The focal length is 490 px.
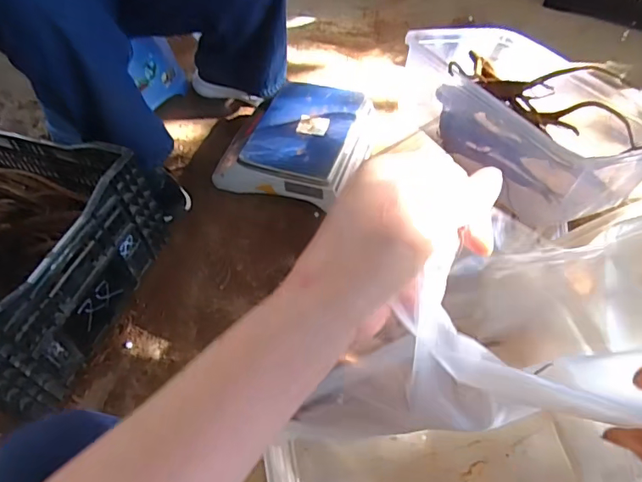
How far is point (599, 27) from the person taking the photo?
1375 mm

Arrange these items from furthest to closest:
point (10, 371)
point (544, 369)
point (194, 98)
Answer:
point (194, 98) > point (10, 371) > point (544, 369)

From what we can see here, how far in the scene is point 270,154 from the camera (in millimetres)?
952

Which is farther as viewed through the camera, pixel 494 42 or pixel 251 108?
pixel 251 108

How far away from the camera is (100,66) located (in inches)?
29.46

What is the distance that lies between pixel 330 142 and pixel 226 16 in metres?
0.304

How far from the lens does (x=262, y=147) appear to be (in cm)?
95.7

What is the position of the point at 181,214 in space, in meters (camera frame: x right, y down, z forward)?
(-0.280, -0.054, 0.977)

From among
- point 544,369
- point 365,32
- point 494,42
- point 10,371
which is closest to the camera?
point 544,369

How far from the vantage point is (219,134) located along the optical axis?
113.4 centimetres

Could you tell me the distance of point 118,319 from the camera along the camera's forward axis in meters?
0.848

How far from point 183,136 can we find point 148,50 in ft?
0.654

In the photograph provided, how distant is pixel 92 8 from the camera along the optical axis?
0.732 metres

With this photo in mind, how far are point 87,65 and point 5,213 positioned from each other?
334mm

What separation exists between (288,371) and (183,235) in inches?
31.94

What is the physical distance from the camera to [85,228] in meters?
0.731

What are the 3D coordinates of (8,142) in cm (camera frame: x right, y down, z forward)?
(-56.7, -17.9, 88.1)

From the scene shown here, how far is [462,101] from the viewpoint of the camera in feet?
2.208

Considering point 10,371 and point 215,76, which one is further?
point 215,76

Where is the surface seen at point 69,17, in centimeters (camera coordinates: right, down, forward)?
(-35.3, -31.3, 68.1)

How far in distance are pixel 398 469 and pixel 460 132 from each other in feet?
1.499

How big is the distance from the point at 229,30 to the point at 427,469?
32.34 inches

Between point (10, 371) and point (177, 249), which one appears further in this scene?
point (177, 249)
